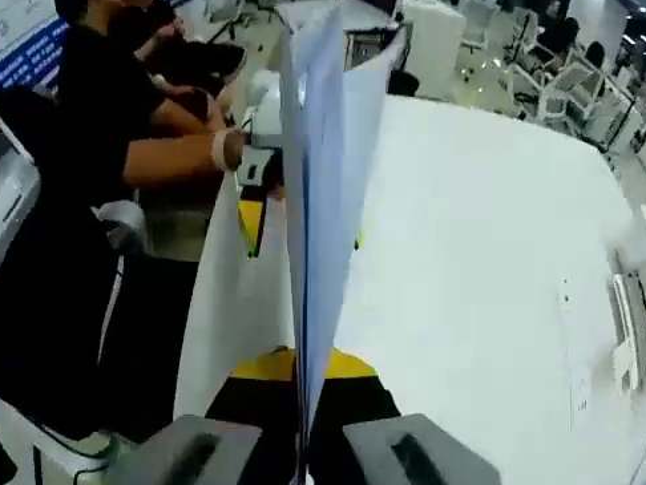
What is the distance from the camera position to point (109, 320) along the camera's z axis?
1.299 ft

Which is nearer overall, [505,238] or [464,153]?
[505,238]

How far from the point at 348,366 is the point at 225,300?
0.277m

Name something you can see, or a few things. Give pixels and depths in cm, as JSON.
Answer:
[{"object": "broad white table", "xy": [500, 259], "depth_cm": 38.0}]

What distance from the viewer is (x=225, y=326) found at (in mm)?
322

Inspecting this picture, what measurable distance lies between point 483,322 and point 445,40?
1953 millimetres

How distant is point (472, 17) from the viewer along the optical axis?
1.639m

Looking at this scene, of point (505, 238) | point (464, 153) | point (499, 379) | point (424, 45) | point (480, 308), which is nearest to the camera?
point (499, 379)

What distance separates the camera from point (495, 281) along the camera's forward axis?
1.189 feet

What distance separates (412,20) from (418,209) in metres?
1.725

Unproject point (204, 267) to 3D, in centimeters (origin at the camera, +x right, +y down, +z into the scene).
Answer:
(-16.3, 3.7, 36.0)

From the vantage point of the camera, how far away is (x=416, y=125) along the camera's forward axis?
53.4 centimetres

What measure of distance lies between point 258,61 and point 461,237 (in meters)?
2.683

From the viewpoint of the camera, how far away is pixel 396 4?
45.9 cm

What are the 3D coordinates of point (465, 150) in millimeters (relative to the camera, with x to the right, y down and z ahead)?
(300, -183, 504)

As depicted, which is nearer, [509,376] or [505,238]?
[509,376]

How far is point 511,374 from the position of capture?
290 mm

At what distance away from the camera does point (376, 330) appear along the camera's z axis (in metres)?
0.328
